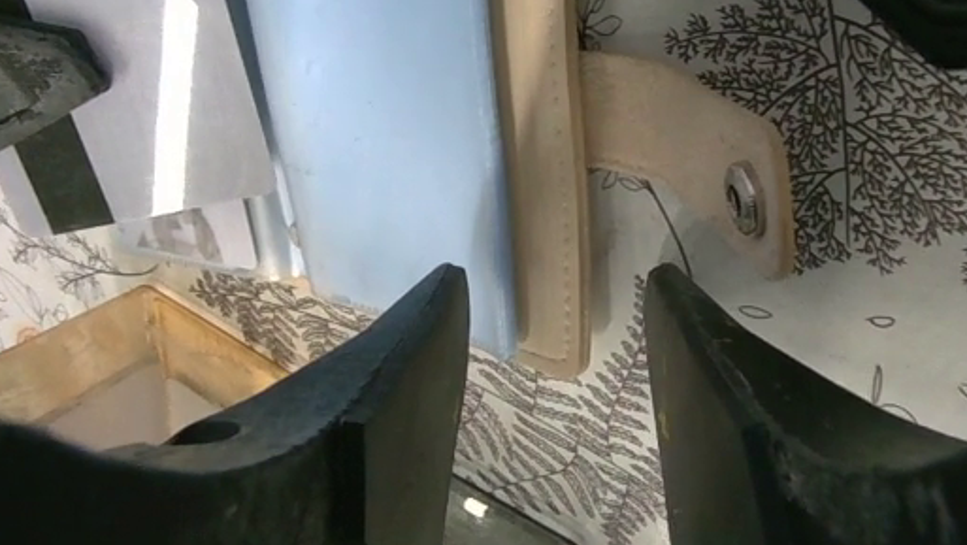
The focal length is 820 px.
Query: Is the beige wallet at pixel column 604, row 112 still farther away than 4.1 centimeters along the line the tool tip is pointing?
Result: no
